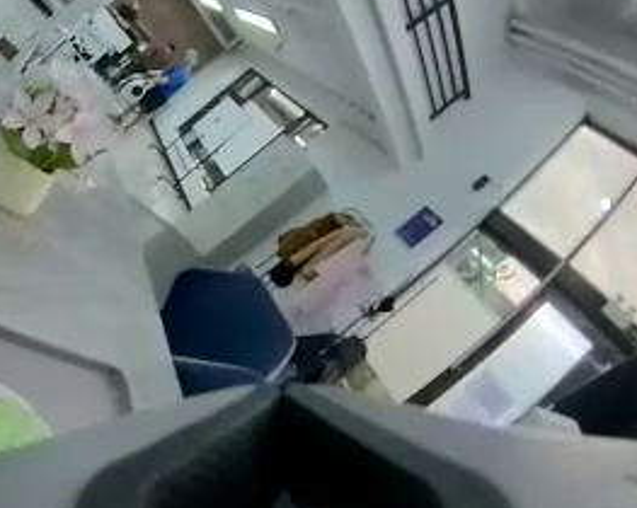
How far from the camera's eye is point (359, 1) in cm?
274.8

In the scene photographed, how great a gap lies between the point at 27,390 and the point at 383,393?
3.72 m

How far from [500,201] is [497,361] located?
175.7 cm

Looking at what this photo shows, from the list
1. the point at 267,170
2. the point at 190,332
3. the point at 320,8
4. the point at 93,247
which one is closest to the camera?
the point at 93,247

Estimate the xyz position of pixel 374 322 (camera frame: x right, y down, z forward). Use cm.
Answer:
(61.0, 75.3, 401.2)

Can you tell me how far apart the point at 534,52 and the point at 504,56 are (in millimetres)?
421

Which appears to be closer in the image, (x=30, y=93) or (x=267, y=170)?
(x=30, y=93)

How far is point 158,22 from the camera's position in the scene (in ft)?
17.02

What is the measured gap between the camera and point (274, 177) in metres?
4.57

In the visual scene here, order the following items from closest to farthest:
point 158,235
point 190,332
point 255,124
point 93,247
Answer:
point 93,247 < point 190,332 < point 158,235 < point 255,124

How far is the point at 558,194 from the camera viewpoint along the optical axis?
398.0 cm

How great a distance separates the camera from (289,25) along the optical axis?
405.7 cm

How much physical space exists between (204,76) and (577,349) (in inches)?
277.62

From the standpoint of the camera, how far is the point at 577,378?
10.803 ft

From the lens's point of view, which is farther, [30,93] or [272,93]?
[272,93]

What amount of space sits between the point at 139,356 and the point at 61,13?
2.52 m

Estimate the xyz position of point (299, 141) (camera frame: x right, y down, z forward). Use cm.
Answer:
(-26.2, -165.5, 520.0)

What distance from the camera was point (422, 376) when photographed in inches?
147.12

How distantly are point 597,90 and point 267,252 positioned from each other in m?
4.86

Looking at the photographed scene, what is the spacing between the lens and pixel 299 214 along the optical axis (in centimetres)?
476.6

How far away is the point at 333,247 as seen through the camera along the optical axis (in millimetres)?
3753

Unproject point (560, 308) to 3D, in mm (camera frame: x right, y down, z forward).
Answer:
(2523, 606, 3567)

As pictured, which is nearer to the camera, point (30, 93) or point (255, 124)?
point (30, 93)
